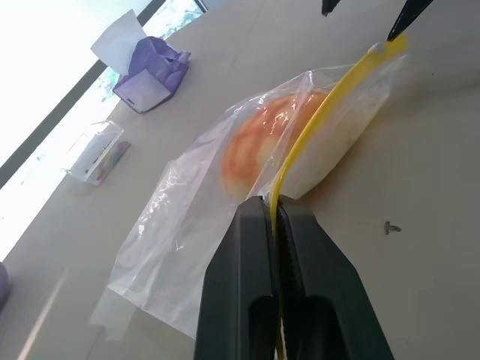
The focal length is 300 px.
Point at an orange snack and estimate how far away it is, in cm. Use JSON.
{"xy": [252, 145], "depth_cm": 18.1}
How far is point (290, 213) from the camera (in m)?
0.078
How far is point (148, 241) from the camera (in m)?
0.255
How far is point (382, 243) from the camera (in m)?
0.142
